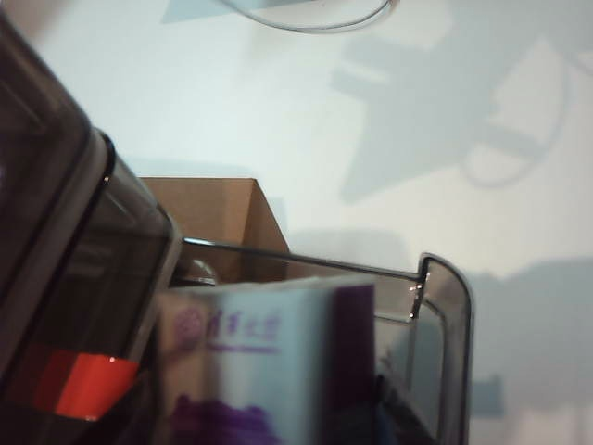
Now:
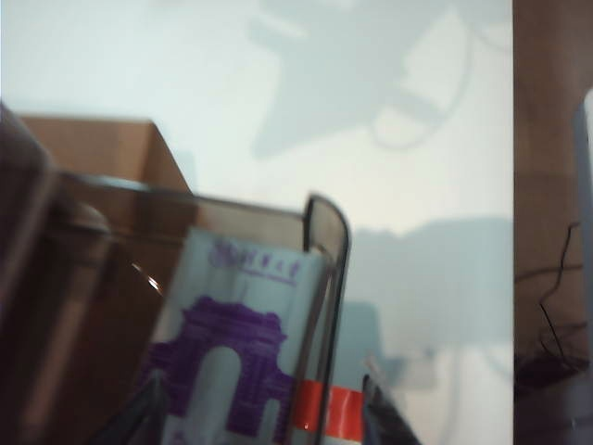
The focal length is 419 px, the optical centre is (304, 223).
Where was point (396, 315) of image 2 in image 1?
[502, 368]
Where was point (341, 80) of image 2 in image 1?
[427, 119]
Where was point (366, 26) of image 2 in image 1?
[450, 63]
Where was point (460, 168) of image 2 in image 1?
[565, 205]
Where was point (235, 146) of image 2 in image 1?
[324, 191]
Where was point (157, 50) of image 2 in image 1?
[249, 104]
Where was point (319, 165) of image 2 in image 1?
[408, 207]
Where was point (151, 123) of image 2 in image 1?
[254, 183]
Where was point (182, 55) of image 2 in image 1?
[271, 106]
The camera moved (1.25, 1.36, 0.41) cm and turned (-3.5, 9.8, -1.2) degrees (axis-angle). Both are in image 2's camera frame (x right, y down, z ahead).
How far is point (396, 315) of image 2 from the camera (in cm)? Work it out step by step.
In image 1: (502, 368)
Lens distortion: small
Corrected for the turn = (502, 368) rotated by (3.5, -9.8, 1.2) degrees = (415, 335)
Parallax in y = 335 - 315 = 20 px
Pixels from centre = 335 - 223 = 112 px
Depth = (focal length * move down - pixels from centre * move ahead) / parallax = (419 * 1.36 - 112 * 0.41) / 20 = (569.84 - 45.92) / 20 = 523.92 / 20 = 26.2 cm
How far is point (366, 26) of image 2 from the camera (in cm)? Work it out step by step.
In image 1: (450, 63)
Lens distortion: small
Corrected for the turn = (450, 63) rotated by (3.5, -9.8, 1.2) degrees = (379, 43)
Parallax in y = 43 - 26 = 17 px
Pixels from centre = 43 - 223 = -180 px
Depth = (focal length * move down - pixels from centre * move ahead) / parallax = (419 * 1.36 - (-180) * 0.41) / 17 = (569.84 - (-73.8)) / 17 = 643.64 / 17 = 37.9 cm
